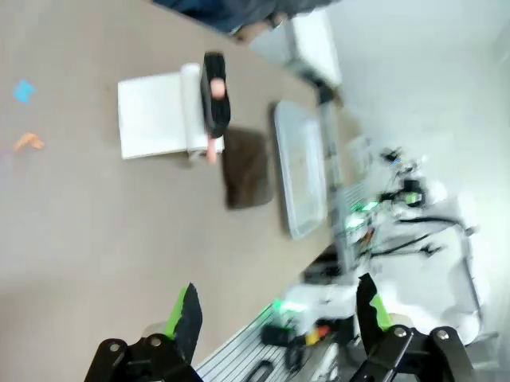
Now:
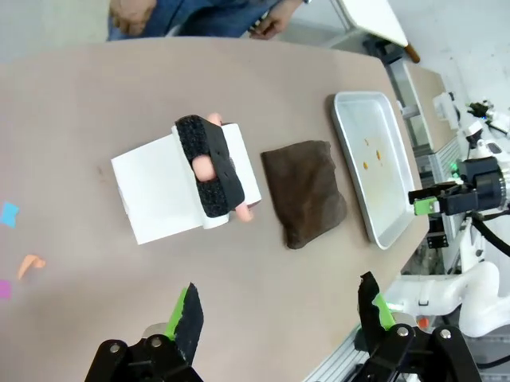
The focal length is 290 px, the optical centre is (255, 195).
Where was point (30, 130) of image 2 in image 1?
[63, 33]
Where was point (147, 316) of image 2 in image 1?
[113, 225]
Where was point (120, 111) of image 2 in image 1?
[132, 51]
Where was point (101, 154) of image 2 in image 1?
[110, 78]
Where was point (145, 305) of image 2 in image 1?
[114, 215]
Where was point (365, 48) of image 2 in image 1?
hidden
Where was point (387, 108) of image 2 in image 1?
[315, 128]
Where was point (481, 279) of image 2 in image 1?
[382, 285]
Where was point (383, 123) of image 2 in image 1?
[308, 140]
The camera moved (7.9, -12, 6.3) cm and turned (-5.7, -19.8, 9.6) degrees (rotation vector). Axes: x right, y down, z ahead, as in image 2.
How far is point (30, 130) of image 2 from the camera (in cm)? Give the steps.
Same point in image 1: (63, 33)
Lens distortion: too large to triangulate
Depth by eye ≈ 24.5 cm
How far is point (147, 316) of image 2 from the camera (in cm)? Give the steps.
Same point in image 1: (113, 225)
Lens distortion: too large to triangulate
Depth by eye ≈ 30.2 cm
